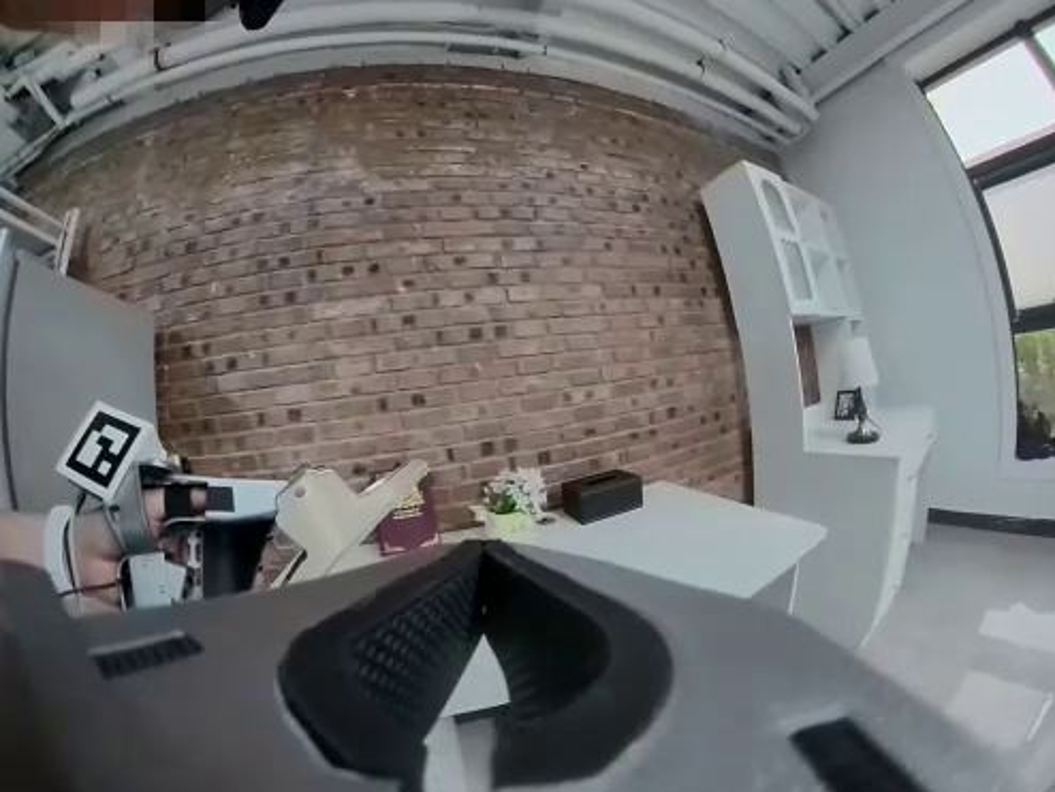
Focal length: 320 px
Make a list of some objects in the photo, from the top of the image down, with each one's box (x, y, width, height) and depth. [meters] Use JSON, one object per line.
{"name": "black tissue box", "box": [564, 470, 79, 55], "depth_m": 0.830}
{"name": "potted white flower", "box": [472, 470, 75, 70], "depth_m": 0.784}
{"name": "maroon passport", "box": [376, 476, 64, 79], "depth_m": 0.795}

